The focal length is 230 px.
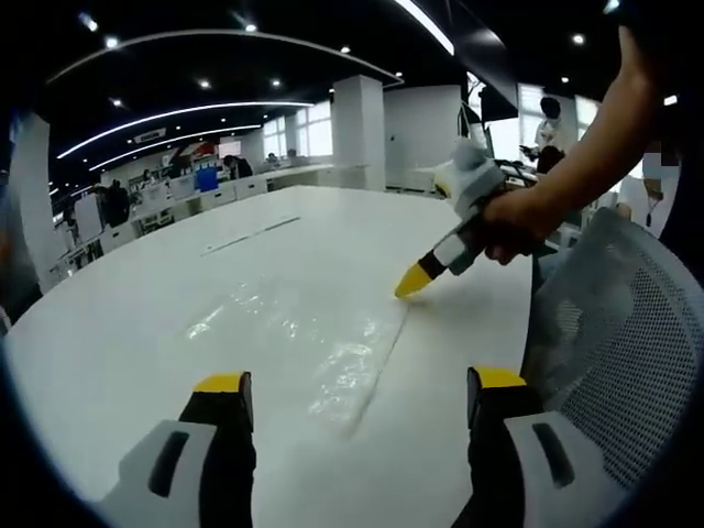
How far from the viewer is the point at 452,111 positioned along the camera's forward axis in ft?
11.570

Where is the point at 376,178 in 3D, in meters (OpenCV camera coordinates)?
(0.366, -1.708, 4.357)

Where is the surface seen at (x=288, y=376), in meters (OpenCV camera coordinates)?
(-0.063, 0.101, 0.188)

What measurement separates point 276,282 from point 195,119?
640.8 cm

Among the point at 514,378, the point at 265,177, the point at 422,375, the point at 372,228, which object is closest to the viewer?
the point at 514,378

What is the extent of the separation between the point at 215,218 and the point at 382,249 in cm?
71.6

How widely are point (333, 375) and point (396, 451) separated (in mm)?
89

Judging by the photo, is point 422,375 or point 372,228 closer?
point 422,375

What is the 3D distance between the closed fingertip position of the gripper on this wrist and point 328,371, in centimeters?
8.7

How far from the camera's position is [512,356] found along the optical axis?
185mm

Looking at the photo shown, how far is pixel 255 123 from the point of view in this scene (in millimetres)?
5208

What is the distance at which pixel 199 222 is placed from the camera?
2.432 ft

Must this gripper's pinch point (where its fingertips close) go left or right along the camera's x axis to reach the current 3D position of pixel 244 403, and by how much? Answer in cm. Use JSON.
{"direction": "left", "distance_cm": 4.5}

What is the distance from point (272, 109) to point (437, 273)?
6.894 meters

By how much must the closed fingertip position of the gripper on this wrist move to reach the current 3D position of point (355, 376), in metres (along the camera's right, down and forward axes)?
(0.001, 0.047, 0.065)

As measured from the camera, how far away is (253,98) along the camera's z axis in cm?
391.9

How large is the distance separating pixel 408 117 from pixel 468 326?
5.089 metres

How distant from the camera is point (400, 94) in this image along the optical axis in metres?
3.942

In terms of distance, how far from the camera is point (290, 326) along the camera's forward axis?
0.822 feet

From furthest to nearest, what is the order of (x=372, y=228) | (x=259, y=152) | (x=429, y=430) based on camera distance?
(x=259, y=152) → (x=372, y=228) → (x=429, y=430)

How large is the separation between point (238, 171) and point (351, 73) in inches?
119.60

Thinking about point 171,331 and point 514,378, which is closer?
point 514,378

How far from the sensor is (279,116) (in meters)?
5.261

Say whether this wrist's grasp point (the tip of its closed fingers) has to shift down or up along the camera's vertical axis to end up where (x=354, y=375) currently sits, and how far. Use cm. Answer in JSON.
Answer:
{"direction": "down", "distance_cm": 4.7}

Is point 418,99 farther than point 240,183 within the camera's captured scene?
Yes

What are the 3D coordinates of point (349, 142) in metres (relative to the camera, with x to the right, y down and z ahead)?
(-0.175, -2.428, 4.143)

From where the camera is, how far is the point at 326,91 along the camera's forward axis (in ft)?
14.264
